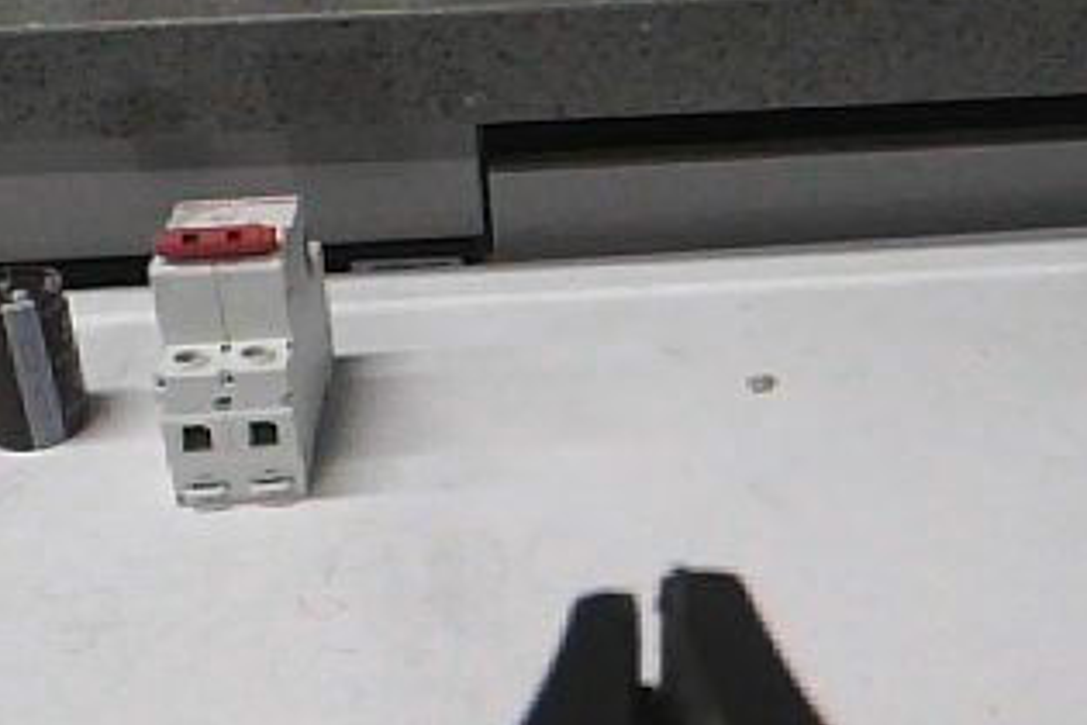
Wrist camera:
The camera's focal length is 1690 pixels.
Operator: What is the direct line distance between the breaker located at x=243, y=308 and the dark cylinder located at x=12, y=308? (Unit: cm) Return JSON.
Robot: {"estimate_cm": 7}
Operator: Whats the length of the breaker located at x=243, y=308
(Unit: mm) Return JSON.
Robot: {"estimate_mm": 82}
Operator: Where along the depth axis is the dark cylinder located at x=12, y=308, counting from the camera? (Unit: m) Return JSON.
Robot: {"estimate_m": 0.48}
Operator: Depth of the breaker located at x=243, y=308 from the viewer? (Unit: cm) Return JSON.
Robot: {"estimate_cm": 45}
